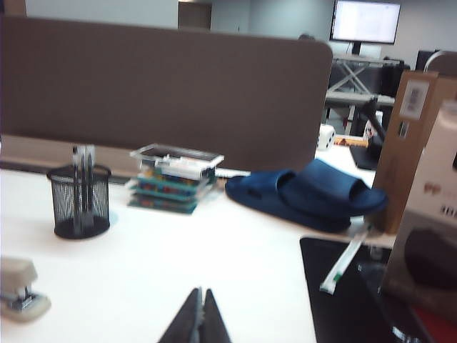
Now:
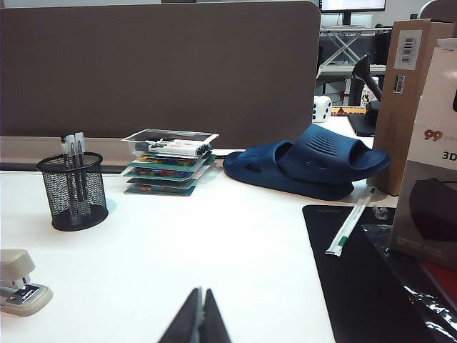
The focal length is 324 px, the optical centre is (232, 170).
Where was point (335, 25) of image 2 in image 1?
[345, 53]
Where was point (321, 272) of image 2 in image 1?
[314, 308]
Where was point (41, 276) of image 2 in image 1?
[40, 284]
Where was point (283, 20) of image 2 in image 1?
[297, 54]
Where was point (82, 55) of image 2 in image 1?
[100, 66]
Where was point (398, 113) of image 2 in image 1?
[399, 156]
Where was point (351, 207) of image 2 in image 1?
[347, 243]
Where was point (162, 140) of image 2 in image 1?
[168, 156]
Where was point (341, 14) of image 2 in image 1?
[351, 44]
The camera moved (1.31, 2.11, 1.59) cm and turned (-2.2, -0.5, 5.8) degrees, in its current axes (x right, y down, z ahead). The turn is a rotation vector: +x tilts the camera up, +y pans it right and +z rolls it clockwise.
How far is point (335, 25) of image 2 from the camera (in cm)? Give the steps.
In image 1: (345, 53)
Lens distortion: small
Corrected for the turn = (345, 53) rotated by (2.2, 0.5, -5.8) degrees = (337, 27)
Shift in x = 337 - 335 = 2 px, too small to triangulate
Estimated depth: about 364.3 cm
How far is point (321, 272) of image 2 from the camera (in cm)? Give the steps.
In image 1: (314, 308)
Lens distortion: small
Corrected for the turn = (314, 308) rotated by (2.2, 0.5, -5.8) degrees = (329, 285)
Shift in y = 285 - 272 = 13 px
Pixels from centre = 285 - 170 = 115 px
Depth = (focal length * move down - pixels from centre * move ahead) / shift = (324 * 2.11 - 115 * 1.59) / 13 = (683.64 - 182.85) / 13 = 500.79 / 13 = 38.5 cm
